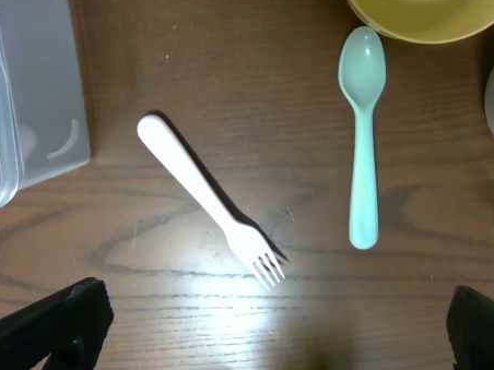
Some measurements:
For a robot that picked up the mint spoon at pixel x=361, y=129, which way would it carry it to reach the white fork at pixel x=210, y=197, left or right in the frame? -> left
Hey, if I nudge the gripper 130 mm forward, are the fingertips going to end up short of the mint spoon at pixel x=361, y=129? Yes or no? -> yes
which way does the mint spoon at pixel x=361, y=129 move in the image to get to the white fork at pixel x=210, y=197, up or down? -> down
